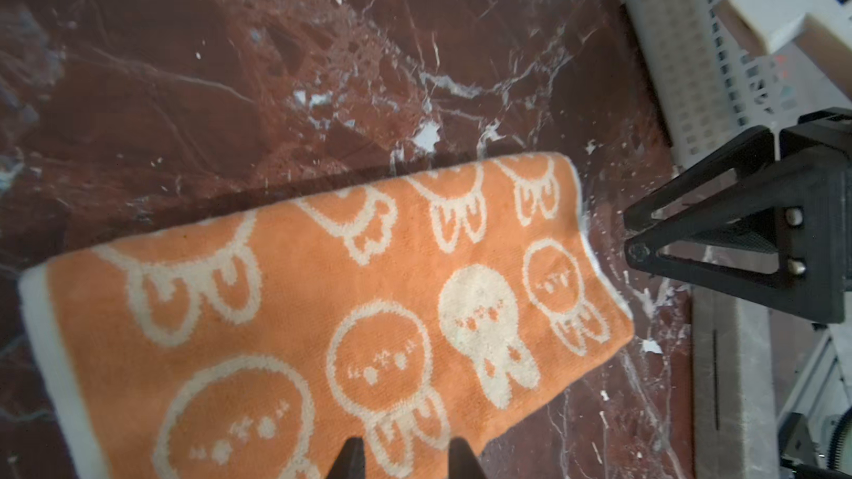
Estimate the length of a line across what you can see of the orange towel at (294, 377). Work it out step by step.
Actual size ≈ 26.9 cm
Edge pixels: (67, 439), (616, 291)
Size in the image = sqrt((616 - 67)^2 + (439 - 291)^2) = 569 px
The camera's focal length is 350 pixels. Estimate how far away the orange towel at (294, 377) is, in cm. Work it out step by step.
Distance from the camera = focal length * actual size / size in the image = 350 * 26.9 / 569 = 16.5 cm
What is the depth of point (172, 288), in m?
0.113
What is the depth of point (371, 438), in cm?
14.3
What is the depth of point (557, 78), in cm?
27.2
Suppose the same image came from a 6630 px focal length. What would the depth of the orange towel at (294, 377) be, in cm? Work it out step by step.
Distance from the camera = focal length * actual size / size in the image = 6630 * 26.9 / 569 = 313.4 cm
